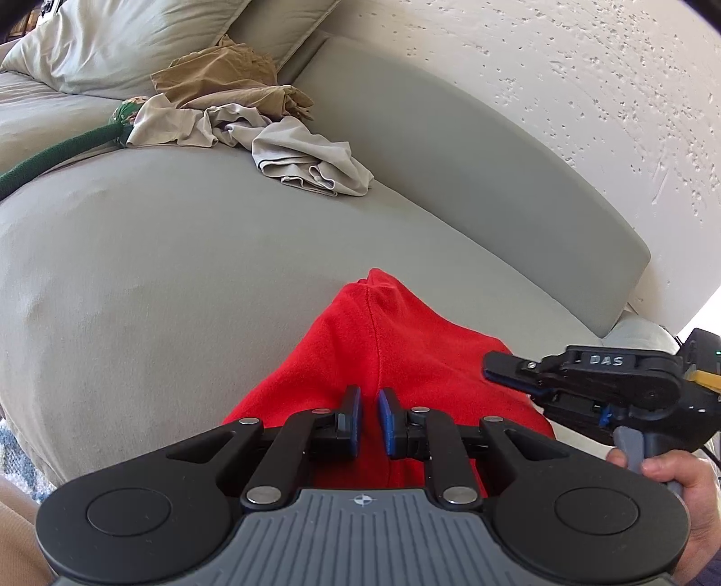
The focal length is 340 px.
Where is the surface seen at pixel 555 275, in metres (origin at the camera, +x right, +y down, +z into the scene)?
(0.372, -0.080, 0.577)

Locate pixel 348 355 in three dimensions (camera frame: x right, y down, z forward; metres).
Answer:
(-0.009, 0.020, 0.167)

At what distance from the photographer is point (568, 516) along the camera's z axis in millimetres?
47

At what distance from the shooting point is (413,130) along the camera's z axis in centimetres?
56.2

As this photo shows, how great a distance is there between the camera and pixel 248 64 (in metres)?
0.453

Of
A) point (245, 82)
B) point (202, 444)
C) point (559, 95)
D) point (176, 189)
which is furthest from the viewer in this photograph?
point (559, 95)

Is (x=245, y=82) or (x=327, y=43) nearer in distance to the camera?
(x=245, y=82)

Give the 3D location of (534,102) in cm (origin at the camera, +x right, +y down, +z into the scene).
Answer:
(37.4, -47.3, 55.8)

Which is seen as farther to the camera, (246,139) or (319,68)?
(319,68)

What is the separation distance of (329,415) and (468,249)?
0.465m

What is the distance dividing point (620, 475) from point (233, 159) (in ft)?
1.496

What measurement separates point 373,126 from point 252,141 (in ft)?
0.915

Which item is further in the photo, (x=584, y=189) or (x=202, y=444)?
(x=584, y=189)

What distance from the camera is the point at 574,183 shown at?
21.02 inches

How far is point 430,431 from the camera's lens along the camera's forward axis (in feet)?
0.292

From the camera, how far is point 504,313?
1.346 feet

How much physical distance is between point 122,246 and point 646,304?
41.61 inches

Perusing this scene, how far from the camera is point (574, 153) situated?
582mm

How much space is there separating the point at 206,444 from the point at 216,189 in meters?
0.298

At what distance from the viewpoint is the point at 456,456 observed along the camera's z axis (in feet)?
0.241

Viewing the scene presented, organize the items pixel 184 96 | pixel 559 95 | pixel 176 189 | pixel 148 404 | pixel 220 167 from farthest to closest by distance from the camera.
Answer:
pixel 559 95 → pixel 184 96 → pixel 220 167 → pixel 176 189 → pixel 148 404

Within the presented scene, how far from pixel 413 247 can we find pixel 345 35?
2.057 ft

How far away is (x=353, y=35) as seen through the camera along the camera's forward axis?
59.3cm
